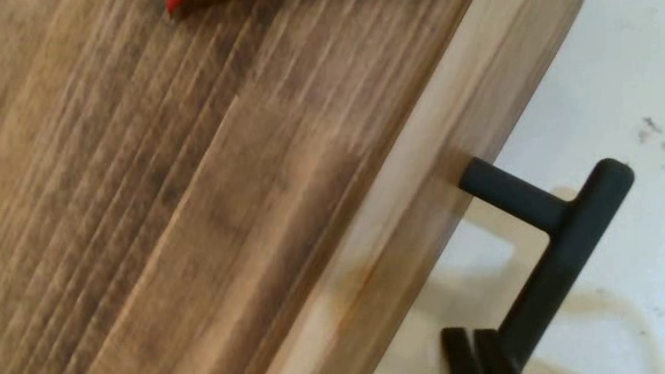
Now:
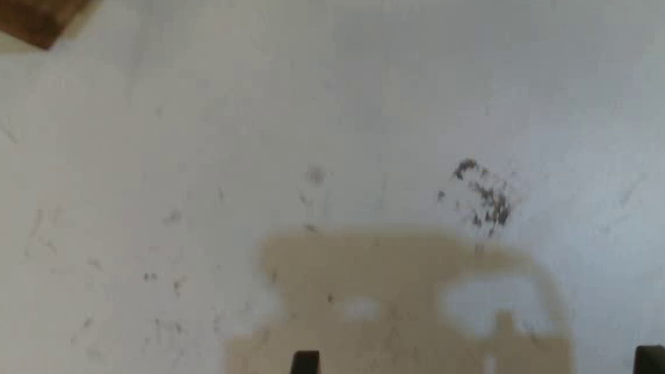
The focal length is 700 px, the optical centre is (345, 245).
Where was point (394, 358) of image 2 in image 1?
out of view
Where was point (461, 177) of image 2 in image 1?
out of view
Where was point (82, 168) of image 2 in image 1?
out of view
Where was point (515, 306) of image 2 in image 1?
out of view
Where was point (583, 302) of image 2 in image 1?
out of view
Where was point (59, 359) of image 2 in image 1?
out of view
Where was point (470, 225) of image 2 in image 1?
out of view
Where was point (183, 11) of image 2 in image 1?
out of view
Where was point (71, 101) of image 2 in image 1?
out of view
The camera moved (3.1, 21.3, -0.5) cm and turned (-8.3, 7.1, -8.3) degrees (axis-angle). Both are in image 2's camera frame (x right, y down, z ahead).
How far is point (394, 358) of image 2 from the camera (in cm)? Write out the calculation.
Same point in image 1: out of view, so can't triangulate
Estimated depth ≈ 34.1 cm
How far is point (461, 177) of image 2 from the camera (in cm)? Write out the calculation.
Same point in image 1: out of view, so can't triangulate
Estimated depth ≈ 33.5 cm
